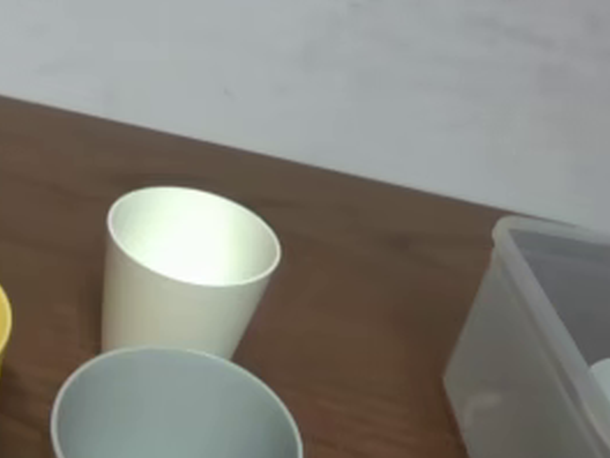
* **closer to camera (the spot at pixel column 40, row 315 vs the spot at pixel column 532, row 107):** The spot at pixel column 40, row 315
* **camera-to-spot at pixel column 435, row 262 distance:** 546 millimeters
* **the spot at pixel column 377, row 207 distance from lens:** 596 millimeters
* **farther from viewpoint the spot at pixel column 84, row 447 vs the spot at pixel column 470, row 405:** The spot at pixel column 470, row 405
* **camera-to-spot at pixel column 516, row 24 distance:** 577 millimeters
* **3D dist the spot at pixel column 40, row 315 to the spot at pixel column 377, row 207:** 303 millimeters
